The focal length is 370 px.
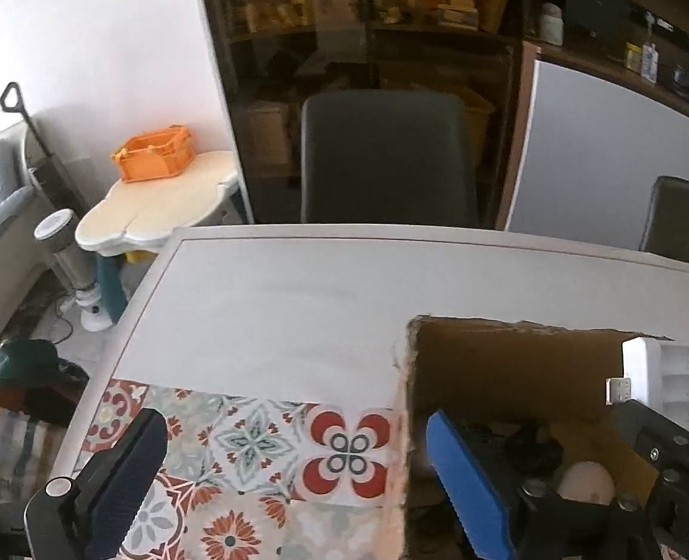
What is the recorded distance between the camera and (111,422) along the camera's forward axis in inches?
12.73

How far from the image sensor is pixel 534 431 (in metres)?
0.292

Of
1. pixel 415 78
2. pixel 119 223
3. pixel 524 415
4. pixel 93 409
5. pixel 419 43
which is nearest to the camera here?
pixel 524 415

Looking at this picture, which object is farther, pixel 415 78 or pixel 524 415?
pixel 415 78

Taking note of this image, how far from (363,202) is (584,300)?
521mm

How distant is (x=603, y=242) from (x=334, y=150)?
91.8cm

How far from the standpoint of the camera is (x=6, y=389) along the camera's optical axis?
29.2 cm

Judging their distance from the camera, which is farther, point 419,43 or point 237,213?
point 237,213

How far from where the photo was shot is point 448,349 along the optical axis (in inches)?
9.37

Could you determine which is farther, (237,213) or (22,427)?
(237,213)

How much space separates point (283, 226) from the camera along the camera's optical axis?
0.561 meters

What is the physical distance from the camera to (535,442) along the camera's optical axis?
0.279m

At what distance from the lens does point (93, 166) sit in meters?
1.451

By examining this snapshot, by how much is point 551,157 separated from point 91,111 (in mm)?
1792

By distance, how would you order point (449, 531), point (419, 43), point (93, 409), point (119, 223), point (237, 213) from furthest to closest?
point (237, 213) > point (119, 223) > point (419, 43) > point (93, 409) > point (449, 531)

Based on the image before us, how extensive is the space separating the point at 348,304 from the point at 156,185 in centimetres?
113.8

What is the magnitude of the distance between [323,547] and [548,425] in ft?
0.784

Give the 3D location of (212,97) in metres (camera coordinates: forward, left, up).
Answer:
(1.251, 0.490, 0.732)

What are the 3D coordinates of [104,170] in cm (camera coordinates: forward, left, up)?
(147.0, 115.1, 57.4)

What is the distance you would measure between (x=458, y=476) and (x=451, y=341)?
0.495 ft

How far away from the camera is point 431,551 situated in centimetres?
23.2

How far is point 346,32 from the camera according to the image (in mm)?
842

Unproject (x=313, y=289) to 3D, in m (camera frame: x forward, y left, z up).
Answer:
(0.460, 0.039, -0.012)
